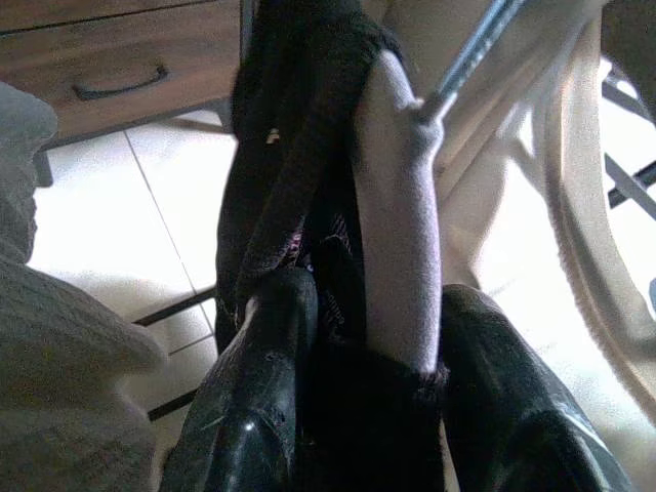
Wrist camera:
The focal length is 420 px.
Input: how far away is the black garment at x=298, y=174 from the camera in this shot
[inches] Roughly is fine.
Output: 3 in
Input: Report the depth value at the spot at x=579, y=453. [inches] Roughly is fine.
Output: 2 in
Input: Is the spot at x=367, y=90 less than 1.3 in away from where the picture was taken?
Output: No
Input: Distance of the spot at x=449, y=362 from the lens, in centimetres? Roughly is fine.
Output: 7 cm
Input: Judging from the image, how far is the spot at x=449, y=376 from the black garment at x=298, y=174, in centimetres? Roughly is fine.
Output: 5 cm
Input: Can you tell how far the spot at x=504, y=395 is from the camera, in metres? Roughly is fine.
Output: 0.06 m
